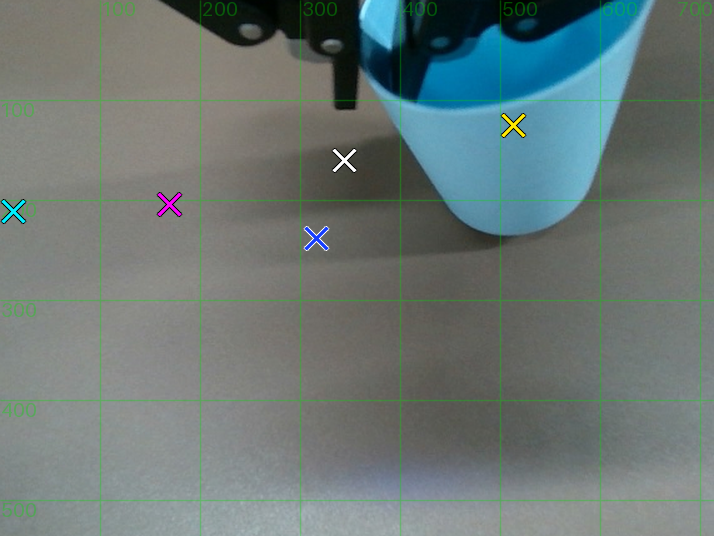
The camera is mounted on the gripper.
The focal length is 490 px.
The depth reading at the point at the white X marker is 0.207m.
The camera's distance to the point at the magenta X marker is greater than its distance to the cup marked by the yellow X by 0.079m.
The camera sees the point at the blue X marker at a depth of 0.192m.
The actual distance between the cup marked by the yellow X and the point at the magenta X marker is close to 0.141m.
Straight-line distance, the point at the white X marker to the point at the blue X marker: 0.039m.
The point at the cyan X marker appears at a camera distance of 0.199m.
